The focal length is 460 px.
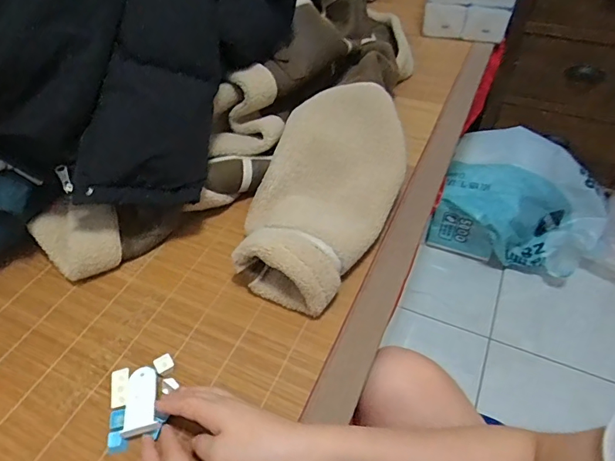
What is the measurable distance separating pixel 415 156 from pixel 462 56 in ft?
1.429

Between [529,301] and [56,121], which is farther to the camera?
[529,301]

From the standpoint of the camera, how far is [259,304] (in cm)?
56.0

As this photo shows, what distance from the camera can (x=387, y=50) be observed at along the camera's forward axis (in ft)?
2.999

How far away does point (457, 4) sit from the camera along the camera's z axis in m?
1.043

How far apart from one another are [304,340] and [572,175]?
1042mm

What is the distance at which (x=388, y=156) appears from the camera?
670 millimetres

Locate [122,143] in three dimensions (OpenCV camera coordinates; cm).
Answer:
(-23.2, -10.9, 56.8)

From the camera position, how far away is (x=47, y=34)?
509 millimetres

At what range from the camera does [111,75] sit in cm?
56.3

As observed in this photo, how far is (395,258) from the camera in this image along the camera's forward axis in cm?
63.1

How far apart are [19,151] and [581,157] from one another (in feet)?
4.448

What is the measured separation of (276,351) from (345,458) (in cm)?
16.5

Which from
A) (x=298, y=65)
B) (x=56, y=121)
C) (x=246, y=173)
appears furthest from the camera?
(x=298, y=65)

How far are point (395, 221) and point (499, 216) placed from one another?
1.870 feet

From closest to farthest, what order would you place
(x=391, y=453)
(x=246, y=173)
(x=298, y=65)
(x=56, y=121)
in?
(x=391, y=453) → (x=56, y=121) → (x=246, y=173) → (x=298, y=65)

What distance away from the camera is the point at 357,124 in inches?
27.32

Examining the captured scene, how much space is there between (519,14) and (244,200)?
806 mm

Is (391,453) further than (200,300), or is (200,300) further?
(200,300)

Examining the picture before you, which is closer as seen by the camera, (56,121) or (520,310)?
(56,121)

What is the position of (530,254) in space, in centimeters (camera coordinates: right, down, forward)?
(56.9, 6.1, 120.2)

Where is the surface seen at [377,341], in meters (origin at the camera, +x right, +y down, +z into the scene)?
(0.080, 0.129, 0.539)

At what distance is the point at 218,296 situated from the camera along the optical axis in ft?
1.863
